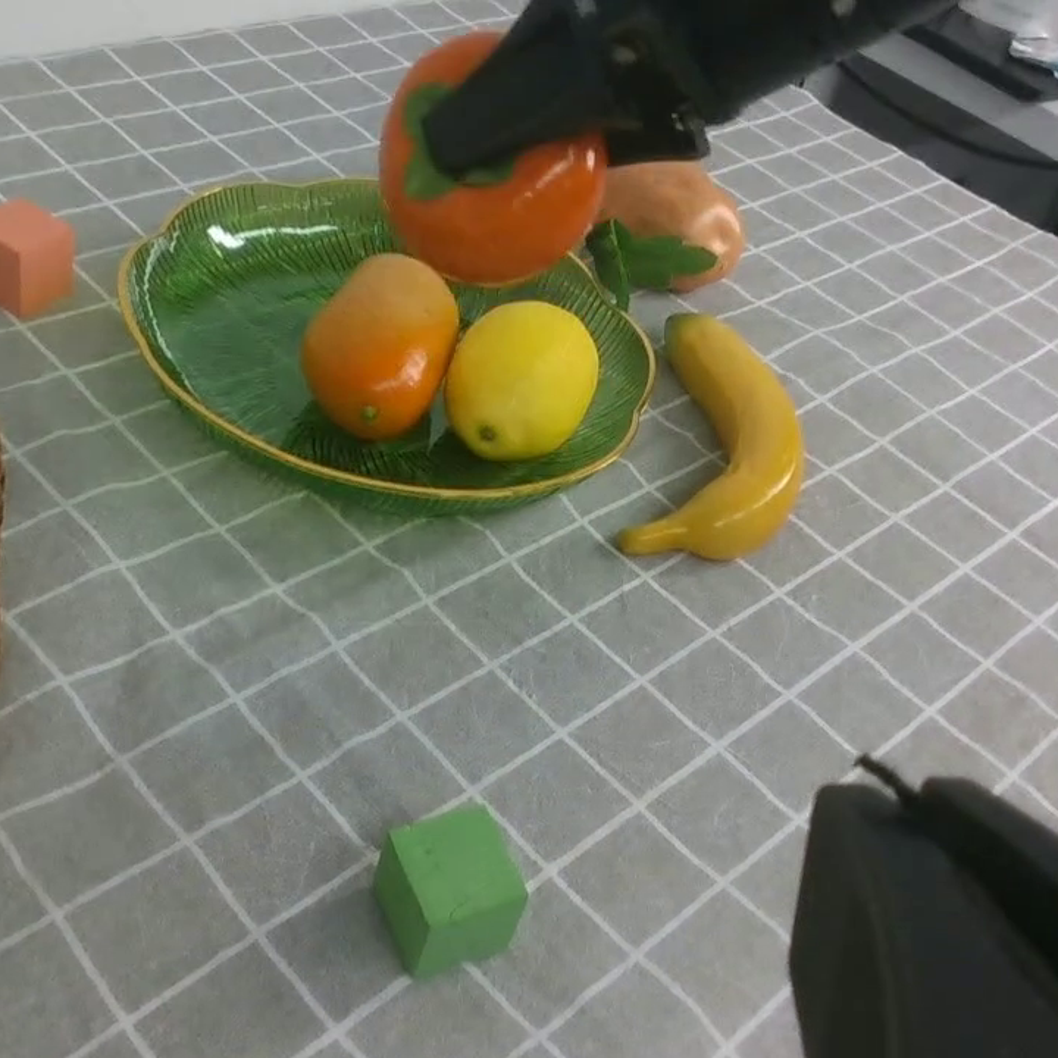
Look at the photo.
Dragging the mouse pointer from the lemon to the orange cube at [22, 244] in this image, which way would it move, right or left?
left
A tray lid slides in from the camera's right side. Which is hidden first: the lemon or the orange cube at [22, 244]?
the lemon
